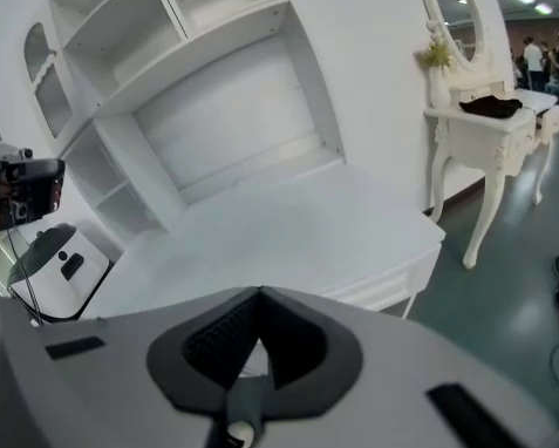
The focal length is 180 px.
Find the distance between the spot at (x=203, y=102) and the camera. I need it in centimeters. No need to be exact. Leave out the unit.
55

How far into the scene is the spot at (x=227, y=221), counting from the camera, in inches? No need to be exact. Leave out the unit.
21

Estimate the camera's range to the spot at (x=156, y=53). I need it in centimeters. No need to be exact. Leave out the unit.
40

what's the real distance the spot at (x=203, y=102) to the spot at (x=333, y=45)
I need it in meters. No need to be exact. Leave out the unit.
0.57

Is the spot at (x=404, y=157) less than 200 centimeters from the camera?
Yes

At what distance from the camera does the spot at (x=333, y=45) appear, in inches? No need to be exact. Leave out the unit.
19

